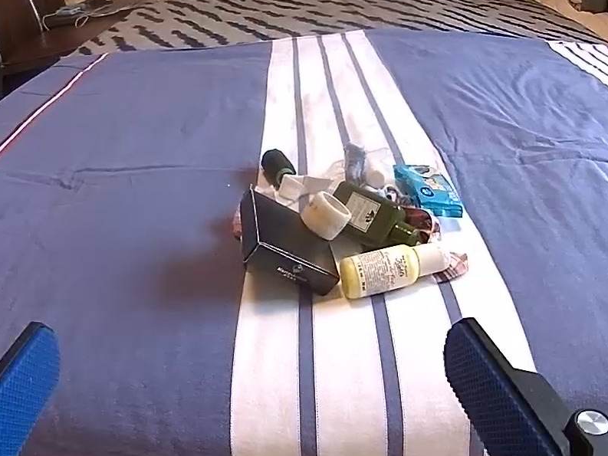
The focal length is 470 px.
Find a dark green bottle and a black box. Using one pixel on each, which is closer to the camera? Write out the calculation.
Dark green bottle: at (379, 225), depth ≈ 37.0 cm
Black box: at (277, 242), depth ≈ 32.4 cm
Comparison: 32.4 < 37.0
Answer: black box
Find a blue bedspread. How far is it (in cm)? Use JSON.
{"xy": [235, 419], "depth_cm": 26.8}
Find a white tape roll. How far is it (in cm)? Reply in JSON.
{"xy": [324, 214], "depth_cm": 36.3}
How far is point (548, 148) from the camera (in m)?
0.484
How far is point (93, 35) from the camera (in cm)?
148.9
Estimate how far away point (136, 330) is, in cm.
32.8
